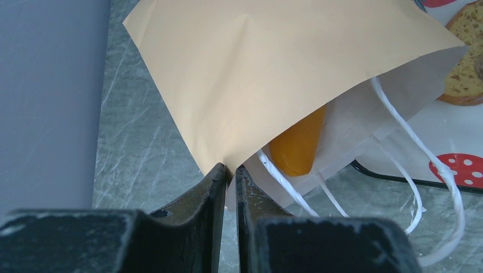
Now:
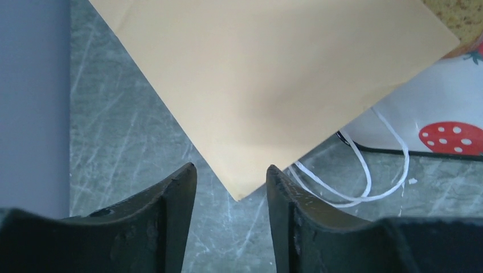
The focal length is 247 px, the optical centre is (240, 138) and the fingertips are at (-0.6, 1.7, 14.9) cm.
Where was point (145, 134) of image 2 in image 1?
[166, 147]
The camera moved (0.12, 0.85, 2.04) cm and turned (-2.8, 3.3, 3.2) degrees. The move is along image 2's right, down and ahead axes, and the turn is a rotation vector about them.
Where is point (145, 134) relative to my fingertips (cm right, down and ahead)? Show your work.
Match in image 1: (166, 147)
Lens distortion: small
With the camera's turn undone = (166, 147) rotated by (2.8, -3.3, -3.2) degrees = (151, 140)
Disparity in x = 151 - 145 = 6 px, too small to triangulate
Depth ≈ 37.6 cm
Right of the camera = (x - centre x) * depth / focal length = (145 - 240) * 37.6 / 247 = -14.5 cm
Down from the camera = (y - centre y) * depth / focal length = (134 - 138) * 37.6 / 247 = -0.6 cm
Offset = (right, down, depth) - fingertips = (-14.5, -0.6, 37.6) - (-0.6, 1.7, 14.9) = (-13.9, -2.3, 22.7) cm
Between the fingers? no
